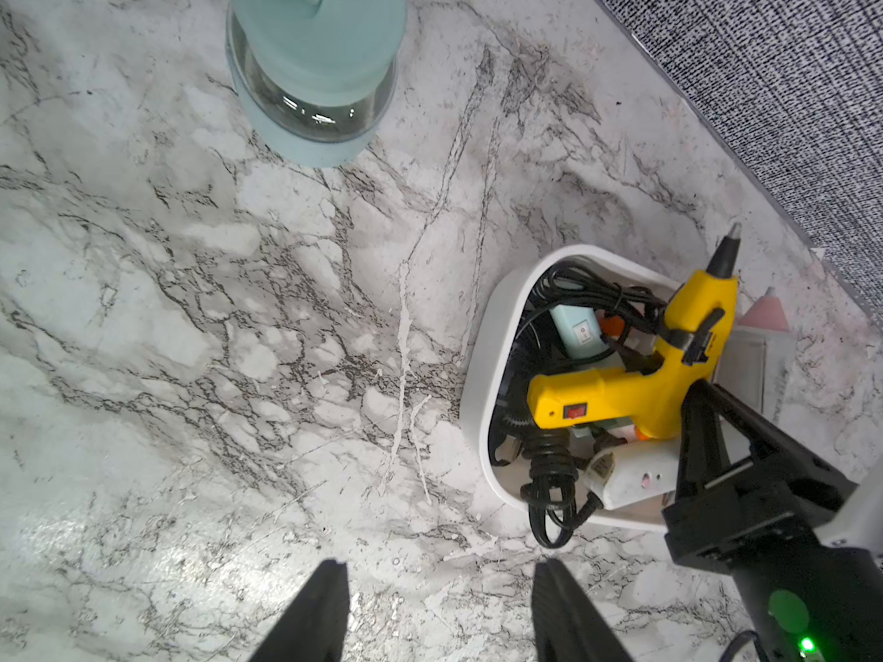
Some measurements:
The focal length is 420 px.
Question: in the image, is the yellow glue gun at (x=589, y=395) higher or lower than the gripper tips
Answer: higher

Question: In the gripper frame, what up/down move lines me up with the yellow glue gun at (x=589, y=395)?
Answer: 2.0 in down

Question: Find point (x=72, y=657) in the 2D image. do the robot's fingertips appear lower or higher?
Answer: higher

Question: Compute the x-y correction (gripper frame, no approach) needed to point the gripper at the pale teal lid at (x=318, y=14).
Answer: 1.7 in to the left, then 4.7 in up

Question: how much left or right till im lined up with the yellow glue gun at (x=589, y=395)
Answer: 3.6 in to the right

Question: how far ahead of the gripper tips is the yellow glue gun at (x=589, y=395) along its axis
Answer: 5.8 in

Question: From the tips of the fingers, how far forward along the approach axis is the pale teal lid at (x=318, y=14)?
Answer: 5.0 in

